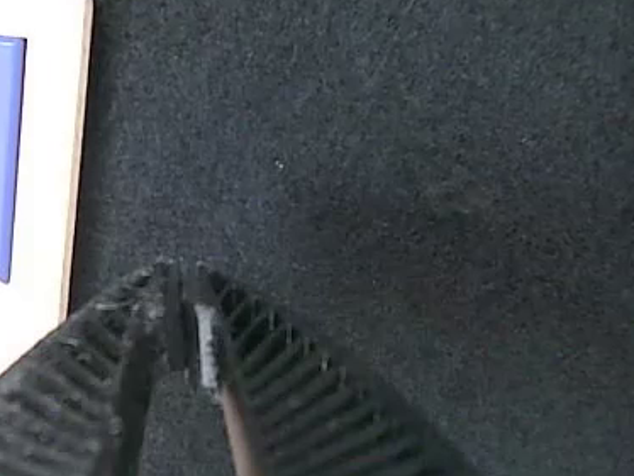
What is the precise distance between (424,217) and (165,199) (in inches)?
2.12

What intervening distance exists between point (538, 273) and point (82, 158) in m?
0.098

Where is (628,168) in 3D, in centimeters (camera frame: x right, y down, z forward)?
(6.4, -1.5, 16.6)

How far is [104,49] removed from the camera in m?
0.146

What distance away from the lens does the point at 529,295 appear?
170mm

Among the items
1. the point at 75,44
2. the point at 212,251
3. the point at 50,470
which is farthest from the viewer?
the point at 212,251

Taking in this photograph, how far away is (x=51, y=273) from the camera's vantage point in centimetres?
14.6

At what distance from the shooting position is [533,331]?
172mm

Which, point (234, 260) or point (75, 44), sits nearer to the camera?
point (75, 44)

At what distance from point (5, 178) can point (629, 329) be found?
133mm

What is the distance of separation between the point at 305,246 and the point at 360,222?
0.012 metres

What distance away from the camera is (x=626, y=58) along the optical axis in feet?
0.527

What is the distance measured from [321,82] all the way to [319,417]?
0.252ft

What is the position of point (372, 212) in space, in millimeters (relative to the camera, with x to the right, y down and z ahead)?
(11, -5, 161)

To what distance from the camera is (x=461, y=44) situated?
0.509 feet

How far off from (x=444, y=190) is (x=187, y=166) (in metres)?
0.053

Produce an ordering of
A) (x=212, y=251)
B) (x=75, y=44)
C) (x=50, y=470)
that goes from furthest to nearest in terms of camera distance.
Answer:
1. (x=212, y=251)
2. (x=75, y=44)
3. (x=50, y=470)

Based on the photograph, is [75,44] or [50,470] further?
[75,44]

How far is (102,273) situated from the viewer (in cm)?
15.7

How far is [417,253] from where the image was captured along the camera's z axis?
0.540ft

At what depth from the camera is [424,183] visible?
0.529 feet

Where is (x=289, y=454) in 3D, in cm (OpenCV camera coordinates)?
(-0.3, 2.5, 9.2)

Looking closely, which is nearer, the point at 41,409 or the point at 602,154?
the point at 41,409
